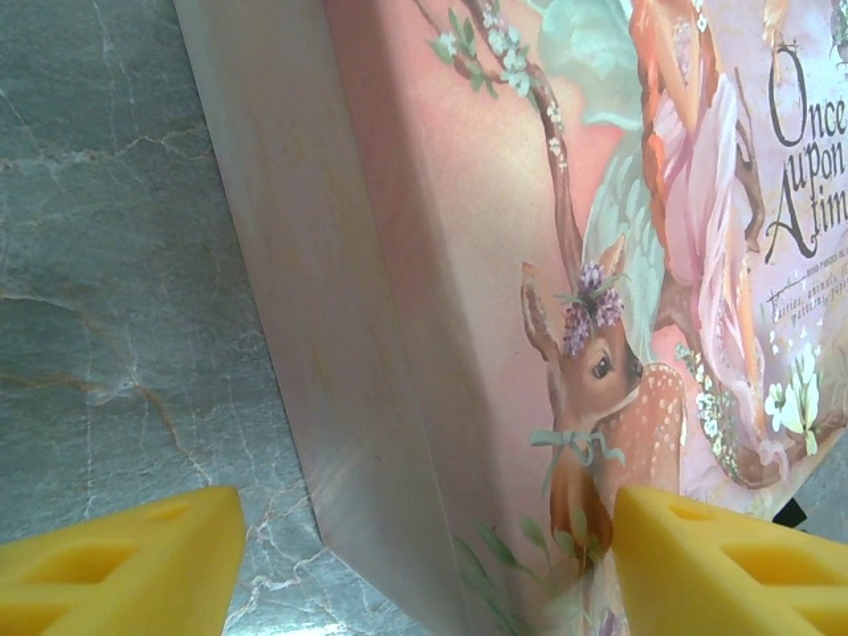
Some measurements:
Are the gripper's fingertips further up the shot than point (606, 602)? Yes.
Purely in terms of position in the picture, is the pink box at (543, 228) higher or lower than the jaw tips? Higher.
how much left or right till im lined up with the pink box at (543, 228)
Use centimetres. Right by 1.9 cm.
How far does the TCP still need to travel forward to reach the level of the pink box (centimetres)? 1.2 cm.
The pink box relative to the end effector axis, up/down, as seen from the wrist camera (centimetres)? Up by 4.9 cm.
